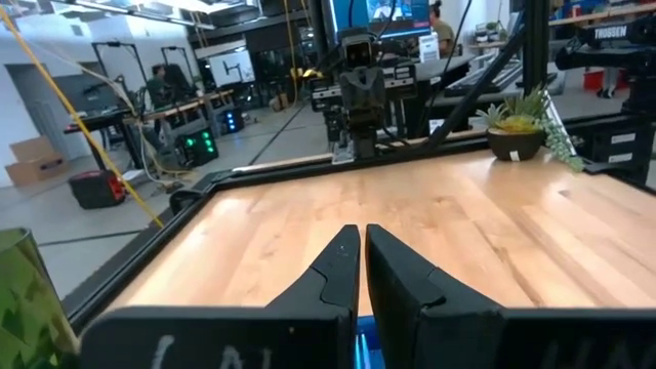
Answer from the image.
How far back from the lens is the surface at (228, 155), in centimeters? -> ~380 centimeters
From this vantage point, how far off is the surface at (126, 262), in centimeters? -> ~49 centimeters
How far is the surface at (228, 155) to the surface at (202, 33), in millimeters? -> ~2202 millimeters
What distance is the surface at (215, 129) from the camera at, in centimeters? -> ~456 centimeters
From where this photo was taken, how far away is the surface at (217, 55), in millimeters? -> ~4827 millimeters
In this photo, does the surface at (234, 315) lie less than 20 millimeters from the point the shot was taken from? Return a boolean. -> false
